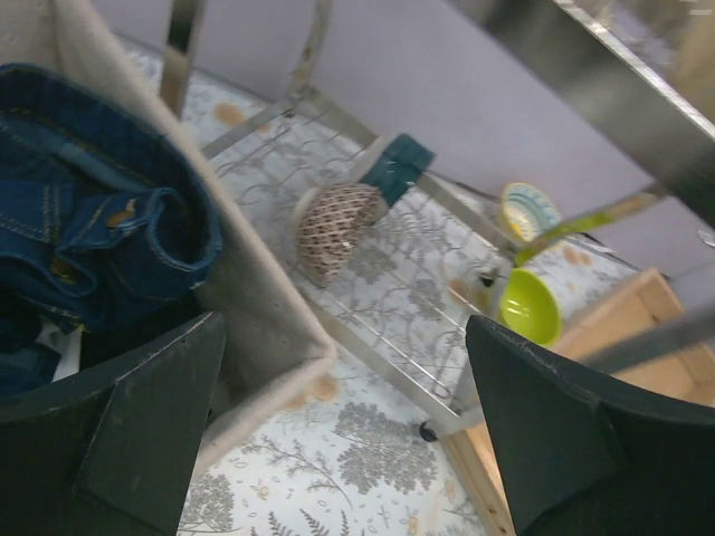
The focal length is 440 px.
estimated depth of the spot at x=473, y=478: 47.4 centimeters
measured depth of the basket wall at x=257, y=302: 31.8 centimeters
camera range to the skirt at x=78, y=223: 25.4 centimeters
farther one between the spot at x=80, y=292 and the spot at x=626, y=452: the spot at x=80, y=292
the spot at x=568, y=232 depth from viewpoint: 52.3 centimeters
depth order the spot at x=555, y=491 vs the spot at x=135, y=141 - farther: the spot at x=135, y=141
